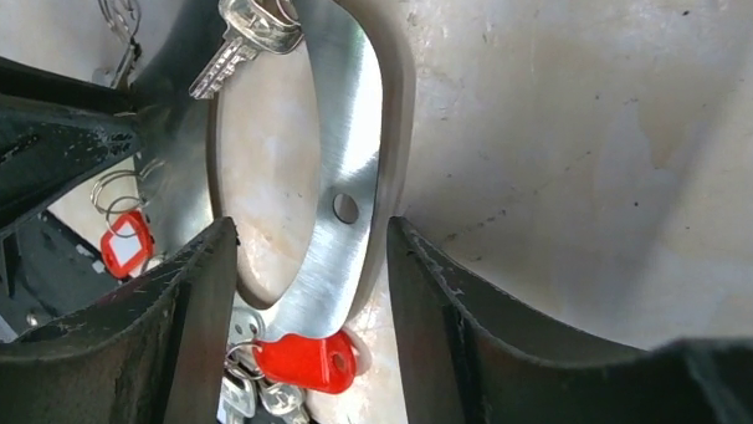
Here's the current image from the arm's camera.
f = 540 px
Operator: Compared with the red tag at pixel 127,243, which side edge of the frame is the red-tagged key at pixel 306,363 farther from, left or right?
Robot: left
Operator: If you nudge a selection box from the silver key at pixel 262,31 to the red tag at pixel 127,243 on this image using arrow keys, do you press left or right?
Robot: left
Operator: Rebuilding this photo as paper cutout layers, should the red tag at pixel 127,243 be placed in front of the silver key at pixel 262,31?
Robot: no
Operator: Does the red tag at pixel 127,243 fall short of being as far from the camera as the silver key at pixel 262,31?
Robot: no
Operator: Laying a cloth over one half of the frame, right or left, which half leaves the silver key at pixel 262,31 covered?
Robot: left
